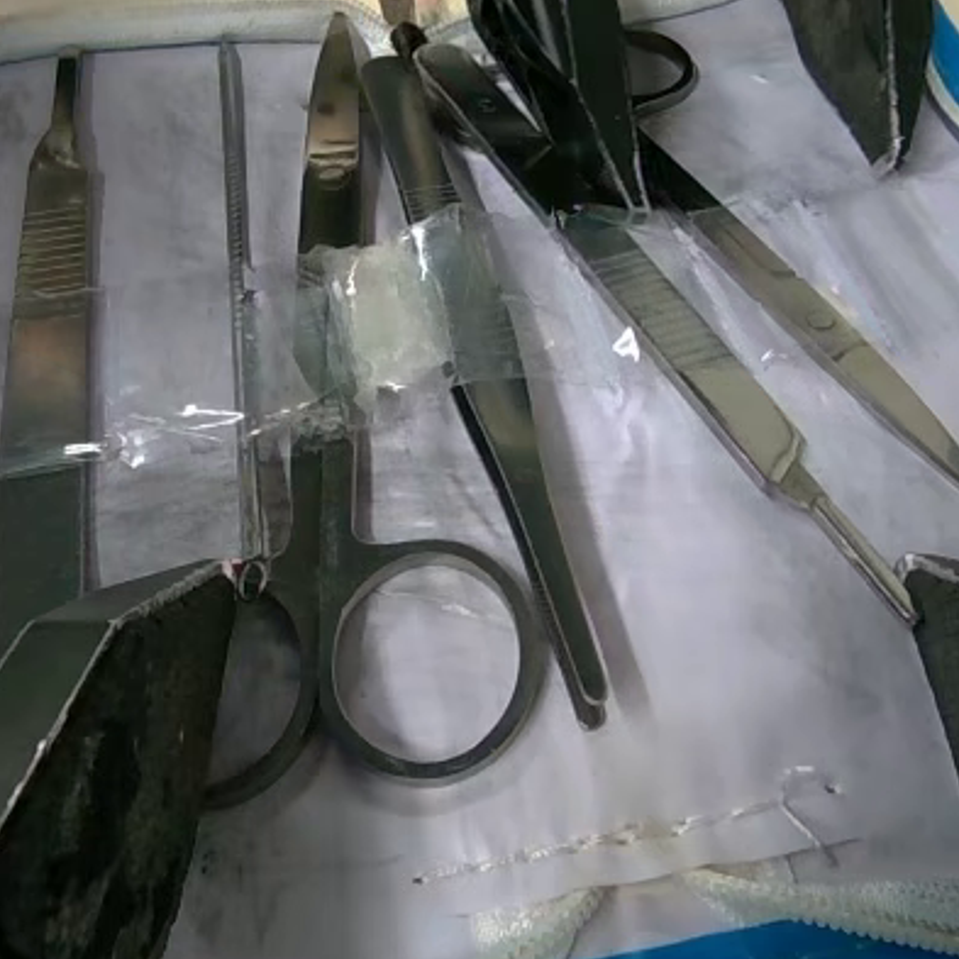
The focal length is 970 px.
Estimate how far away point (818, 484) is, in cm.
10.7
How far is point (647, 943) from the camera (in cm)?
8.3
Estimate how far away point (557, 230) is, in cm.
12.6
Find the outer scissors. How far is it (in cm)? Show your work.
Pixel: (325, 567)
Edges: (261, 569), (531, 612)
Size in the image = sqrt((531 - 261)**2 + (612 - 569)**2) = 273 px
True size ~ 2.9 cm
Depth = focal length * true size / size in the image = 970 * 2.9 / 273 = 10.3 cm
